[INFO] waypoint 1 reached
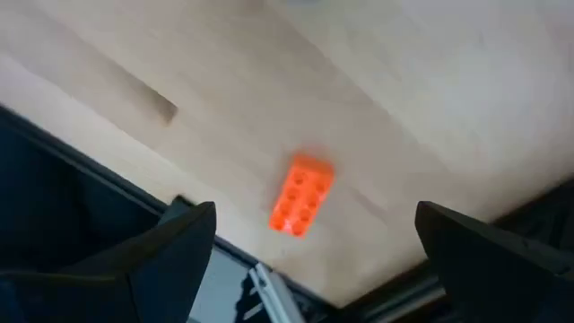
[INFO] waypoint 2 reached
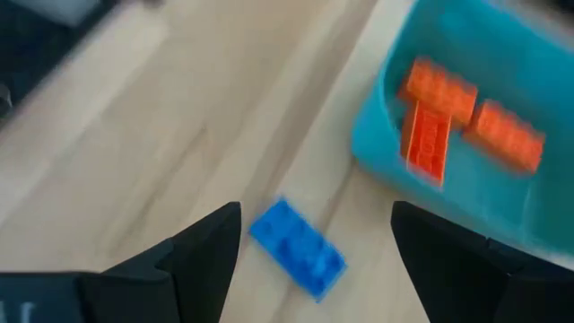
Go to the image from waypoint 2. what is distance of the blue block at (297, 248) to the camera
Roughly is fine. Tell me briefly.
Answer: 7 inches, roughly.
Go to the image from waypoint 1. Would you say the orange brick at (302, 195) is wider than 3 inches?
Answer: Nope
